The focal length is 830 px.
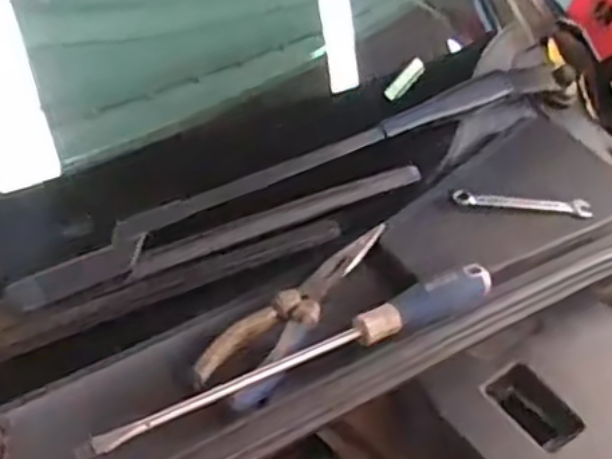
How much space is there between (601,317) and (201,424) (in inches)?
15.35

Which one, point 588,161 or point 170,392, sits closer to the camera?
point 170,392

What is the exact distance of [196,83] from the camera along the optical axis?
73.9cm

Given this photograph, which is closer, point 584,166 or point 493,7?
point 584,166

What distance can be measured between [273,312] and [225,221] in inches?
3.14

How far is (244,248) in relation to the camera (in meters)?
0.619

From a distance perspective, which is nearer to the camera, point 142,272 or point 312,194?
point 142,272

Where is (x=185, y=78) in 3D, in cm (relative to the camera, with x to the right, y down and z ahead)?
(-10.5, -13.2, 74.6)

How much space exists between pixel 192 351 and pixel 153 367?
0.029 meters

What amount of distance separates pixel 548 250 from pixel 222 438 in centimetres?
32.7

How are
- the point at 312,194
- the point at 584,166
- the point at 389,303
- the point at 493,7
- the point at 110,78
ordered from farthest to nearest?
1. the point at 493,7
2. the point at 584,166
3. the point at 110,78
4. the point at 312,194
5. the point at 389,303

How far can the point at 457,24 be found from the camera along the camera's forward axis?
1.050m

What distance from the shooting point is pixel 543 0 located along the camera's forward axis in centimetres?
96.9

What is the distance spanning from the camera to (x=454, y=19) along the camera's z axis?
3.445 feet

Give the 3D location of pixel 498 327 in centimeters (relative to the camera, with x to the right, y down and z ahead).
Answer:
(14.8, 7.5, 62.1)

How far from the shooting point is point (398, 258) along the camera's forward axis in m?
0.641

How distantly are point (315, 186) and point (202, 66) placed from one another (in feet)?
0.550

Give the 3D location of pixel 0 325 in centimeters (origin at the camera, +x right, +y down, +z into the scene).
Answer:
(-18.8, 6.0, 52.3)

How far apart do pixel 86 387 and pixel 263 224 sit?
0.575 ft

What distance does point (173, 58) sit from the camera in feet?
2.494

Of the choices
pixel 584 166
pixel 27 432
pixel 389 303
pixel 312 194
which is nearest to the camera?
pixel 27 432

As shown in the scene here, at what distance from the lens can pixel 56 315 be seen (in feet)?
1.765

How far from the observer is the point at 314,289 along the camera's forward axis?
0.607m
